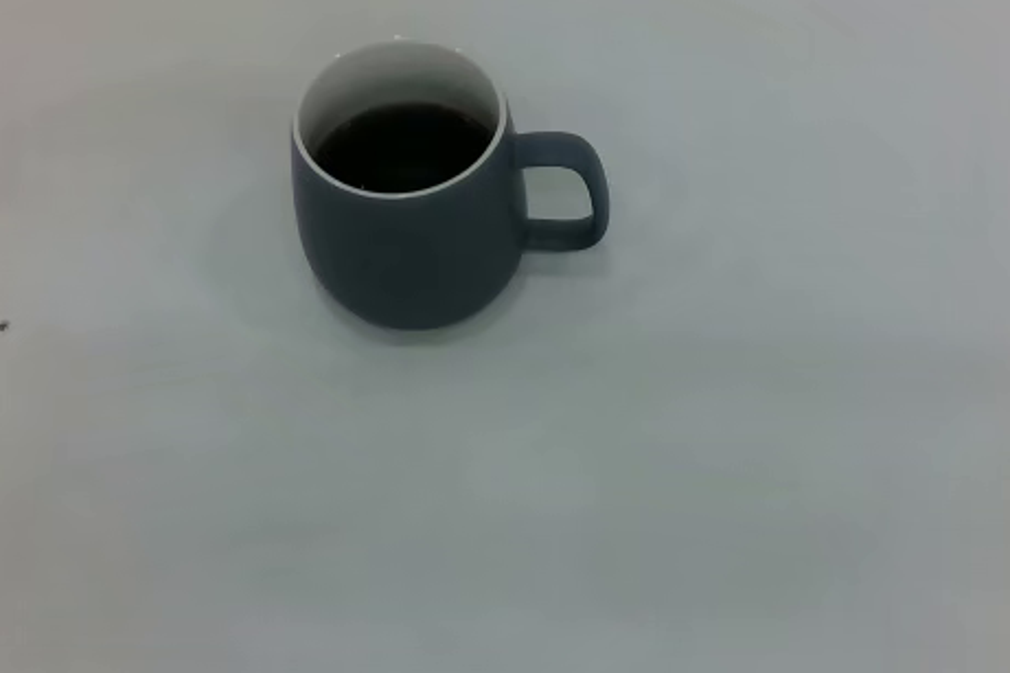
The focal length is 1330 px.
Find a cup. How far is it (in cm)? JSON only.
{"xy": [417, 231], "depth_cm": 51.1}
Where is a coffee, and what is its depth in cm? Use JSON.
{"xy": [399, 145], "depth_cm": 56.7}
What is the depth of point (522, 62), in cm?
65.0
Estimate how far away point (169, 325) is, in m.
0.57
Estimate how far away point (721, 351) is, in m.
0.56
